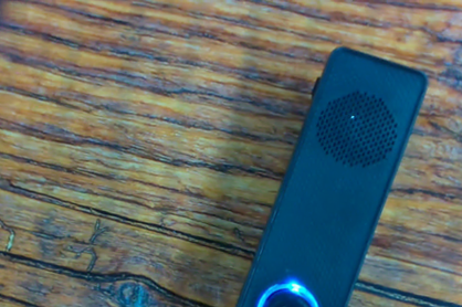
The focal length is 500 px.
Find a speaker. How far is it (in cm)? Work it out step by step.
Location: (368, 92)
Endpoints: (280, 185), (377, 219)
Span in the image = √((377 − 280)² + (219 − 185)²) = 103 px
True span ≈ 5.8 cm
Depth = focal length × true span / span in the image = 500 × 5.8 / 103 = 28.2 cm
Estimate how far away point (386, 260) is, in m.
0.348
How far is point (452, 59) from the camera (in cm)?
35.0
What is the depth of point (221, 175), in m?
0.347
